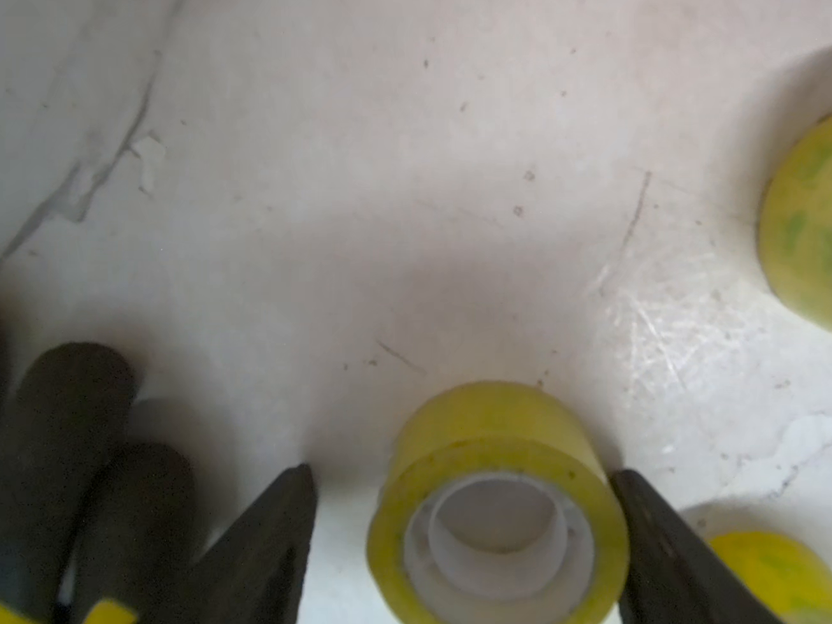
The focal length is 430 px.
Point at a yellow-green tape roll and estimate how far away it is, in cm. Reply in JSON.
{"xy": [497, 533], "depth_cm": 9.8}
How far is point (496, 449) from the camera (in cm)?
7.5
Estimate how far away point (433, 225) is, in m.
0.085
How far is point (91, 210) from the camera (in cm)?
8.5
